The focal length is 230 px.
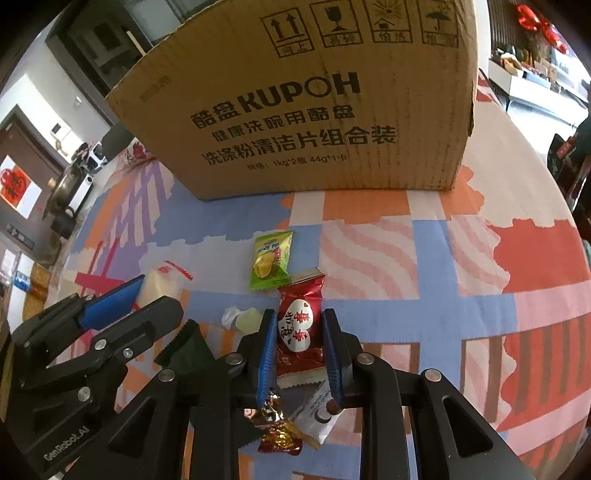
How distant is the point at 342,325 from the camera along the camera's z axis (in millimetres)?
124

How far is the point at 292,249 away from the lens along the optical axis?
158 millimetres

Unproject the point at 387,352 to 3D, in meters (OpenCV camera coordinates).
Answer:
(0.048, 0.053, 0.108)

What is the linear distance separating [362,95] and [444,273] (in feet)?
0.356

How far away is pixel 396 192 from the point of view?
0.495ft

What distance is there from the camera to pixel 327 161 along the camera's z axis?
140 millimetres

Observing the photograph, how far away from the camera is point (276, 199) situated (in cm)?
18.5

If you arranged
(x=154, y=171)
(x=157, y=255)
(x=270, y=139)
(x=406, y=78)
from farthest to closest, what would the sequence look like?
1. (x=154, y=171)
2. (x=157, y=255)
3. (x=270, y=139)
4. (x=406, y=78)

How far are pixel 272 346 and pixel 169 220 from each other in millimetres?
206

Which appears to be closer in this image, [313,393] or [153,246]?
[313,393]

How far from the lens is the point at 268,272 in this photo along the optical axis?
0.141m

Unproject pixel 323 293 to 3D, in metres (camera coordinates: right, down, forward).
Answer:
(0.015, 0.024, 0.136)

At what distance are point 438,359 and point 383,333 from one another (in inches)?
1.42

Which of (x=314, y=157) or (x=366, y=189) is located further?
(x=366, y=189)

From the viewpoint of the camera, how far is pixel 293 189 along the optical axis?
0.176m

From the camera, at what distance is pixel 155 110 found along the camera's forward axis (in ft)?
0.349

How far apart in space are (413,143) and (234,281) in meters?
0.150
